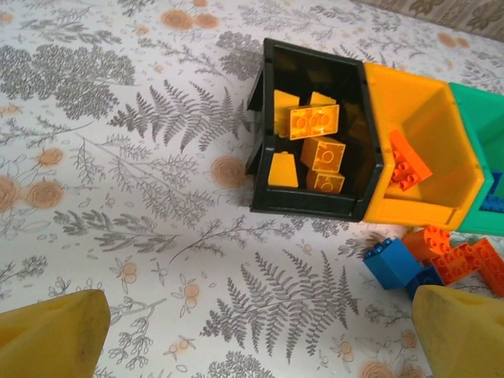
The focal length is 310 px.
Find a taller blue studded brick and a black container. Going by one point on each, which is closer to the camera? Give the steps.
Taller blue studded brick: at (394, 267), depth ≈ 30.3 cm
Black container: at (294, 70), depth ≈ 35.3 cm
Comparison: 30.3 < 35.3
Closer: taller blue studded brick
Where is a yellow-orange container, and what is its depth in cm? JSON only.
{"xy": [415, 105], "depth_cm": 40.0}
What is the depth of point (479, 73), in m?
0.557
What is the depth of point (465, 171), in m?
0.331
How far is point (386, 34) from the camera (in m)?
0.532
